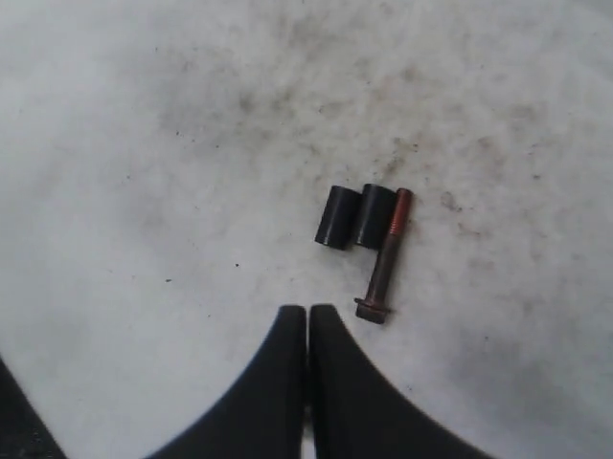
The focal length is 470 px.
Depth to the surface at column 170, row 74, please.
32.7 cm
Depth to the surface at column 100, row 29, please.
35.5 cm
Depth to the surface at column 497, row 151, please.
25.2 cm
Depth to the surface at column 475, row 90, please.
26.2 cm
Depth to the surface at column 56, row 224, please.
33.1 cm
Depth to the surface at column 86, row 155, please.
33.5 cm
